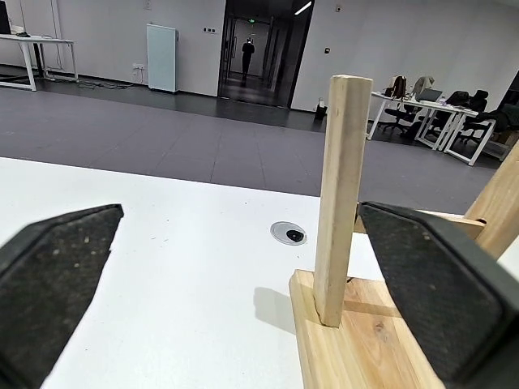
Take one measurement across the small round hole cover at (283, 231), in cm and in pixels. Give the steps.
Physical size: about 5.8 cm
Endpoints: (271, 227), (306, 239)
Size in pixels = sqrt((306 - 271)^2 + (239 - 227)^2) = 37 px
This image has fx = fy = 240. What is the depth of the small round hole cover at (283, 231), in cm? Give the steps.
Depth = focal length * physical size / size in pixels = 240 * 5.8 / 37 = 37.6 cm
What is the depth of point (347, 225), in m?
0.194
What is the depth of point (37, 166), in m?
0.447
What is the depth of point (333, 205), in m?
0.190
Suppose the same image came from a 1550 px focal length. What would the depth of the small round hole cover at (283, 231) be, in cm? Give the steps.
Depth = focal length * physical size / size in pixels = 1550 * 5.8 / 37 = 243.0 cm
